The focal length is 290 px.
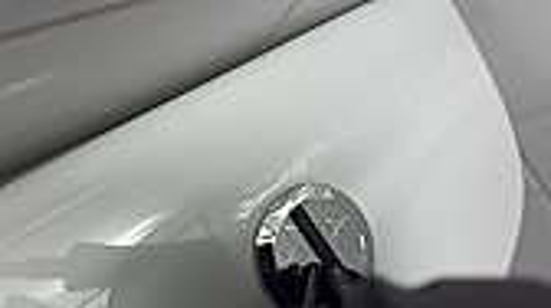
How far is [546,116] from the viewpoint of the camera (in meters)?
0.245

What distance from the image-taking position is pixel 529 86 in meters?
0.246

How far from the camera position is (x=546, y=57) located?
0.768 feet

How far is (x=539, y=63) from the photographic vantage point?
0.239 meters

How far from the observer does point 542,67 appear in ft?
0.780

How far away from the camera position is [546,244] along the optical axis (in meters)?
0.308

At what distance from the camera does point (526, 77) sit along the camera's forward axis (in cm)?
24.7

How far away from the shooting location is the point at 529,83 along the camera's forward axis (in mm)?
245
